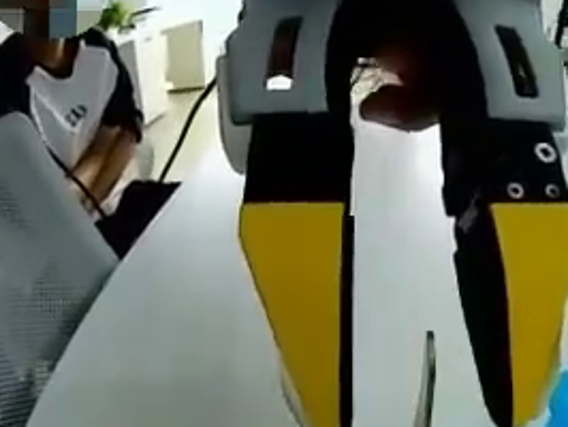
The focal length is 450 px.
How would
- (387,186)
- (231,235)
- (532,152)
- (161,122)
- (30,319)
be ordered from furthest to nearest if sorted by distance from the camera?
(161,122) > (387,186) > (231,235) > (30,319) > (532,152)

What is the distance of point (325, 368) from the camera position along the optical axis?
0.258 feet

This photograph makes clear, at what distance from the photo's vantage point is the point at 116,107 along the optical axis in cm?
88.1

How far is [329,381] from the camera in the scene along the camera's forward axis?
78mm

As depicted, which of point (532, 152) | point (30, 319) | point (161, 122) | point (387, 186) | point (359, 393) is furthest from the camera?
point (161, 122)

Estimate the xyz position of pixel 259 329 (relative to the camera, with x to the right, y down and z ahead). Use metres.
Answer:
(-0.016, 0.070, 0.272)

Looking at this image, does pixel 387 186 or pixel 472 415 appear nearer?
pixel 472 415

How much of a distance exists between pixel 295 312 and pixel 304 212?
19 mm

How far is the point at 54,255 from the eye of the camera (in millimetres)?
317

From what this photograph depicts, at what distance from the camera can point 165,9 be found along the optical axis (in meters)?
3.825

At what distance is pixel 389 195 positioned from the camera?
410 mm

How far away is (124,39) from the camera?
3.082 meters

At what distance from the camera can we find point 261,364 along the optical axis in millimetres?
247

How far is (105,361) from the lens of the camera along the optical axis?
0.865ft

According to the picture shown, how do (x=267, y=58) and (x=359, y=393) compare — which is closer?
(x=267, y=58)

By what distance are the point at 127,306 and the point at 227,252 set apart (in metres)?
0.088

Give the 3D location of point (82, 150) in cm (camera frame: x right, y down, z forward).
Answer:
(-40.1, -14.0, 82.5)

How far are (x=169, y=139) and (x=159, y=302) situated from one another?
2774mm

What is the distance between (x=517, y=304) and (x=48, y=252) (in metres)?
0.327

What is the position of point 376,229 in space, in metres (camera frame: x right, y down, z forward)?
(0.074, 0.013, 0.359)

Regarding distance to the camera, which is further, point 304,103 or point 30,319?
point 30,319

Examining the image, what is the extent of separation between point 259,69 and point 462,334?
0.695ft

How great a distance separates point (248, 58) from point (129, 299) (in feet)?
0.831
